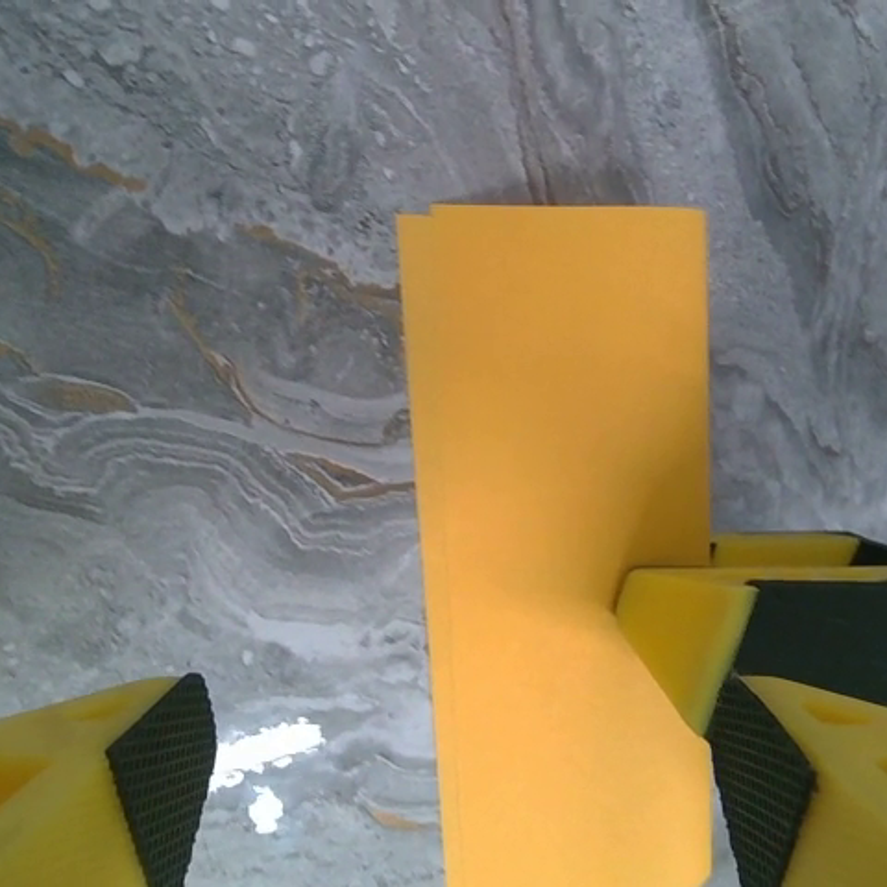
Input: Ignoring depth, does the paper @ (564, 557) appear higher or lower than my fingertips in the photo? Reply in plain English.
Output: In the photo, the paper @ (564, 557) appears higher than the fingertips.
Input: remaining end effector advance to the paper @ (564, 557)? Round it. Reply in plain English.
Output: 0.09 meters along the approach axis.
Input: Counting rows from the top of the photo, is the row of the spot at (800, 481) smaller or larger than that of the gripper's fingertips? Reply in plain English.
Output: The row number is smaller for the spot at (800, 481).
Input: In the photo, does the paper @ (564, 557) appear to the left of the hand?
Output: nope
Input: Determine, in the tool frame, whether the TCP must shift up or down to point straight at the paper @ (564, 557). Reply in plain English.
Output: It's down in the gripper's frame.
